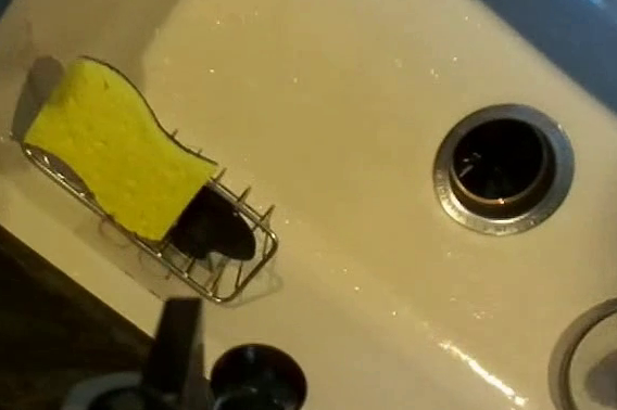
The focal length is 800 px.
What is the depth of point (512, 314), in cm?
70.7
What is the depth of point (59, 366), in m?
0.529
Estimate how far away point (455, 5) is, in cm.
62.9
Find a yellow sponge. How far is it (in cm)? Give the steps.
Pixel: (145, 177)
Endpoints: (54, 91), (186, 205)
Span in the image = sqrt((186 - 54)**2 + (205 - 91)**2) = 174 px
Actual span ~ 11.4 cm
Depth = focal length * actual span / span in the image = 800 * 11.4 / 174 = 52.4 cm
